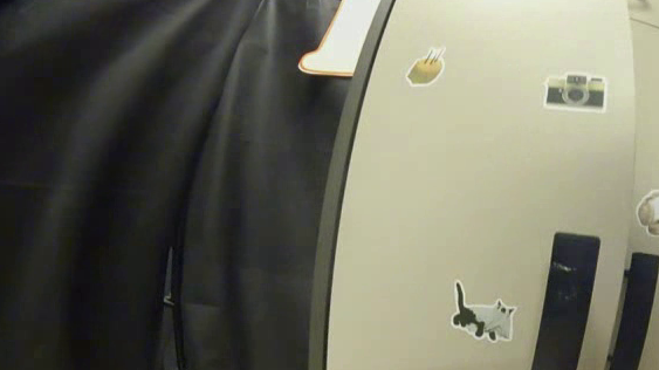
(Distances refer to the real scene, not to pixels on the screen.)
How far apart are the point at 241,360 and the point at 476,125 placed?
2.545ft

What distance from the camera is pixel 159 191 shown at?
679 millimetres

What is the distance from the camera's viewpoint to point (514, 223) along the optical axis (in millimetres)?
205

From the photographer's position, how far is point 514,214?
0.21 metres

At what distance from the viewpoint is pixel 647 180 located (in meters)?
0.23

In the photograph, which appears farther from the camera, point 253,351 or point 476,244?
point 253,351

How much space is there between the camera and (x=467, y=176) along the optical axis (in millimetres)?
228

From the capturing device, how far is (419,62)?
269 millimetres

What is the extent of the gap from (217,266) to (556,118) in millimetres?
716

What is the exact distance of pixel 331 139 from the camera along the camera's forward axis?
0.76 m

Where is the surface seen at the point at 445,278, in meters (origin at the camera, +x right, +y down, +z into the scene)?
(0.071, 0.066, 0.218)

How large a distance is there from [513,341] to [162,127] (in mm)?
697

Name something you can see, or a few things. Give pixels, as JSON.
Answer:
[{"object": "black handle", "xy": [563, 326]}]

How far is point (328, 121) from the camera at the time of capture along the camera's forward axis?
0.77 meters

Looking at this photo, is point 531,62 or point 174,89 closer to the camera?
point 531,62

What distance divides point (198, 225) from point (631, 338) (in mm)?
765

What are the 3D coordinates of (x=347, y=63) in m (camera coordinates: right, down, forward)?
(0.018, -0.292, 0.765)

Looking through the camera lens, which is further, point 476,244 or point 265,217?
point 265,217
